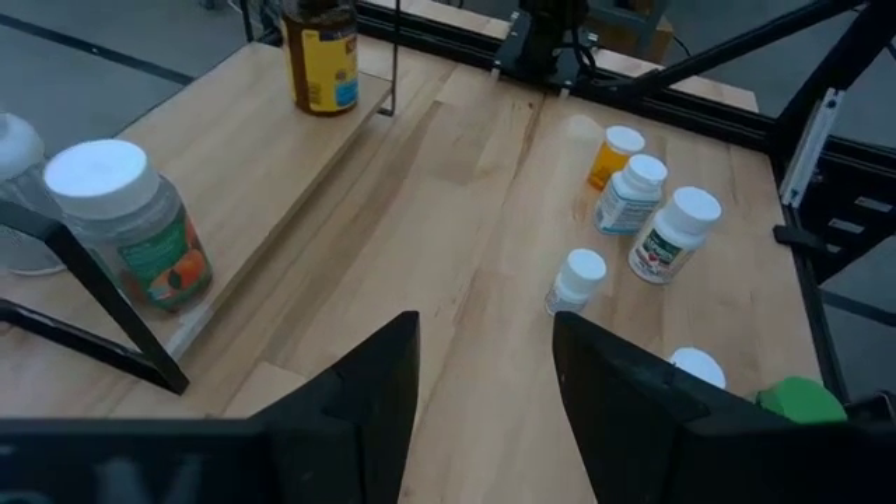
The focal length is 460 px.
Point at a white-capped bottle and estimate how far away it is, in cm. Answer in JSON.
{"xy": [583, 272], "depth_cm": 38.0}
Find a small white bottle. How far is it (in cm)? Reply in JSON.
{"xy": [633, 193], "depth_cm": 46.7}
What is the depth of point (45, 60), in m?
2.156
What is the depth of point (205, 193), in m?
0.405
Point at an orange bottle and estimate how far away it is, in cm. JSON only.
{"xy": [623, 140], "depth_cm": 51.8}
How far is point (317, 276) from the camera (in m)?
0.421
